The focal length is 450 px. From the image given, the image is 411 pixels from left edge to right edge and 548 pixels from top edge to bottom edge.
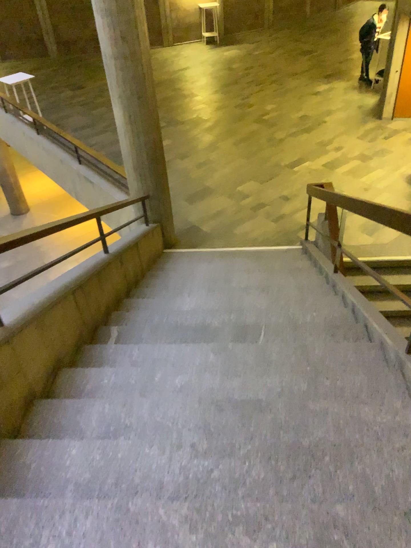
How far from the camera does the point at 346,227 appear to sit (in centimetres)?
441

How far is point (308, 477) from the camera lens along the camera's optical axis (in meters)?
1.74

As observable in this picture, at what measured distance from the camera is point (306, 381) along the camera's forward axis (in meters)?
2.49

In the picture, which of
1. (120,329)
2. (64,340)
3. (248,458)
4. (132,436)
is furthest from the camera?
(120,329)

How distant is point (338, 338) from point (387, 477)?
1.34 m

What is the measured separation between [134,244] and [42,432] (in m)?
2.77

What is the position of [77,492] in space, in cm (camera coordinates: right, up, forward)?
(-47, -83, 169)

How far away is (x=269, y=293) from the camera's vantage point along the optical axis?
416cm

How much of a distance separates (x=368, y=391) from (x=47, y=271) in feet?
6.76

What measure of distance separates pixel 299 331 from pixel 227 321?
59 cm

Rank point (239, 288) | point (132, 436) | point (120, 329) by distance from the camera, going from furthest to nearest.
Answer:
point (239, 288) > point (120, 329) > point (132, 436)

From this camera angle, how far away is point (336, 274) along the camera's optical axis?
4305 mm

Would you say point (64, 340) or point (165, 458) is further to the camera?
point (64, 340)

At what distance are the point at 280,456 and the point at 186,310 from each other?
2030mm

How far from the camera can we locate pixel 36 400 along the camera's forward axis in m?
2.39

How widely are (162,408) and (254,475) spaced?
662mm

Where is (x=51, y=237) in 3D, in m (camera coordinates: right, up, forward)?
(-1.00, 0.20, 2.98)

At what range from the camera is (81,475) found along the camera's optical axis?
1795 millimetres

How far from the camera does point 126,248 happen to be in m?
4.42

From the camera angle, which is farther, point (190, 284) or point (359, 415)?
point (190, 284)

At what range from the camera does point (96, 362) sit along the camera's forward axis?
2.84 m

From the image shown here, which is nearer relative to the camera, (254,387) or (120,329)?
(254,387)

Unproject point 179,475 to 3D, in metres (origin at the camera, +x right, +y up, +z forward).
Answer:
(-0.10, -0.80, 1.76)
